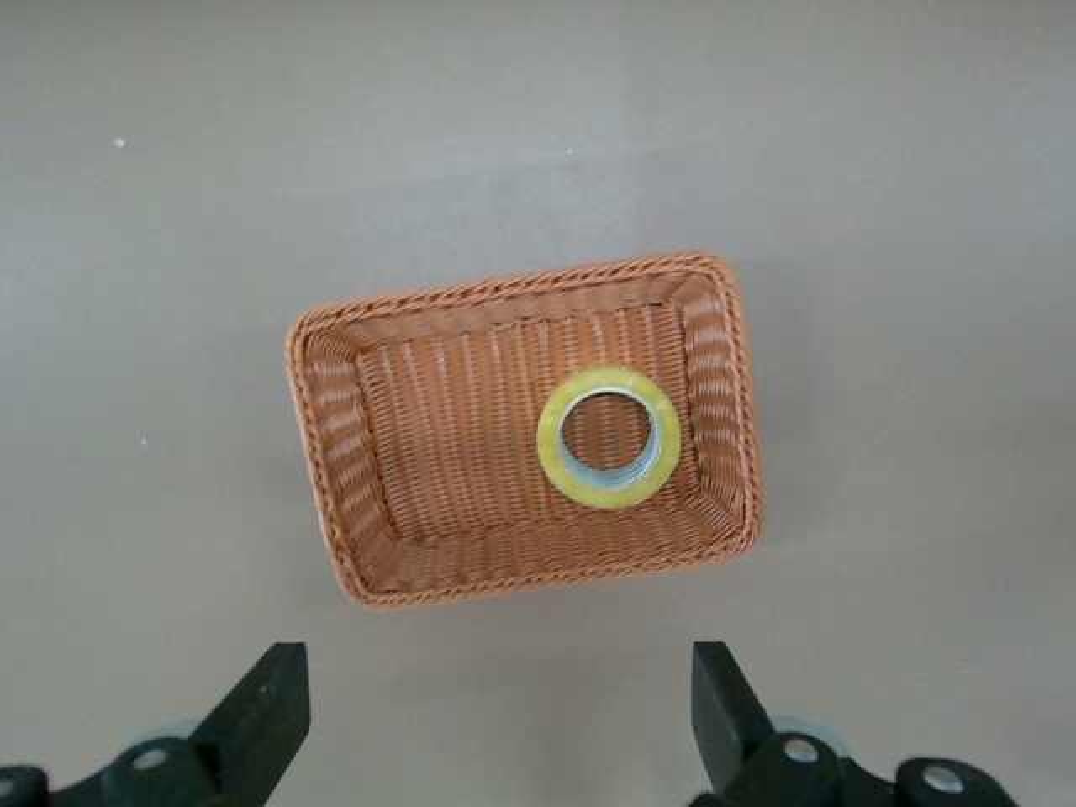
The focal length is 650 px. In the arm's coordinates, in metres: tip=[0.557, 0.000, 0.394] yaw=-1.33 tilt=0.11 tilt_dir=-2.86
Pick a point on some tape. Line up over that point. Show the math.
Tape: pixel (609, 437)
Spot straight below the gripper: (528, 395)
Offset right in the picture ~ 0.068 m
Offset up in the picture ~ -0.038 m
Picture right, in the arm's axes = (cos(yaw), sin(yaw)) = (cos(-1.33), sin(-1.33)) = (0.238, -0.971)
Picture up, in the arm's axes = (-sin(yaw), cos(yaw)) = (0.971, 0.238)
Move = offset right * picture right + offset up * picture up = 0.068 * (0.238, -0.971) + (-0.038) * (0.971, 0.238) = (-0.021, -0.075) m
Target = tip + move = (0.557, 0.000) + (-0.021, -0.075) = (0.536, -0.075) m
Length of the move = sqrt((-0.021)**2 + (-0.075)**2) = 0.078 m
Lined up to begin with (within 0.02 m)? 0.078 >= 0.02, so no
